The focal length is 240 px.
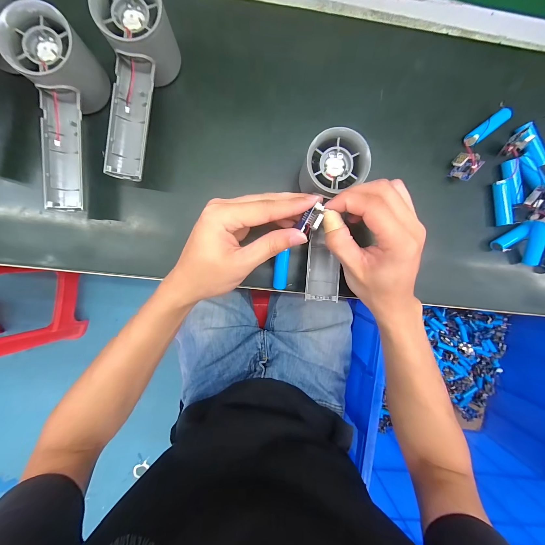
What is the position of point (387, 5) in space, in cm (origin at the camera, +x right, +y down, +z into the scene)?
(12.6, -29.4, 25.9)

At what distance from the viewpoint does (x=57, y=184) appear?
22.4cm

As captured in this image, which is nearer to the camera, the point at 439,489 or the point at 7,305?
the point at 439,489

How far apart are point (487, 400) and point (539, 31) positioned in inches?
35.16

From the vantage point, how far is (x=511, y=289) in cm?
29.4

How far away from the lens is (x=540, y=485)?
0.55 metres

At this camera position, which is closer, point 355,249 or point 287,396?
point 355,249

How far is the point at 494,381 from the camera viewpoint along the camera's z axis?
713 mm

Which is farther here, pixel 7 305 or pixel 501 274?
pixel 7 305

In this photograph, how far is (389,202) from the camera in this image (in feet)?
0.60

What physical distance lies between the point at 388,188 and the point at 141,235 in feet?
0.82

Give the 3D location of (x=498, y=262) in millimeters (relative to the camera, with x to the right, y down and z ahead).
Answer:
(285, -13, 298)

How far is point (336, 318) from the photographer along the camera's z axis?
0.44 meters

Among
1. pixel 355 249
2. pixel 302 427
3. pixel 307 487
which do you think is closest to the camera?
pixel 355 249

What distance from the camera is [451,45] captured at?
0.884 feet

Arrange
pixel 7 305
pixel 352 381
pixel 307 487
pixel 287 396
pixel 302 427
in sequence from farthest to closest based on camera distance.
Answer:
pixel 7 305, pixel 352 381, pixel 287 396, pixel 302 427, pixel 307 487

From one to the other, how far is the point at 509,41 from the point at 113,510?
63.0 cm

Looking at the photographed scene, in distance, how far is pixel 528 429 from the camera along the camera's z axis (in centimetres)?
62.7

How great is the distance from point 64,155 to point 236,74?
0.637 ft

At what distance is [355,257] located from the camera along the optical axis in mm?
204

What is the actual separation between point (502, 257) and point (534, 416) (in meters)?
0.66

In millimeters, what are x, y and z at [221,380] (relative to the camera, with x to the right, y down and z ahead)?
(-92, 196, 427)

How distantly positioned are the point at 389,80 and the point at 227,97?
0.593 feet
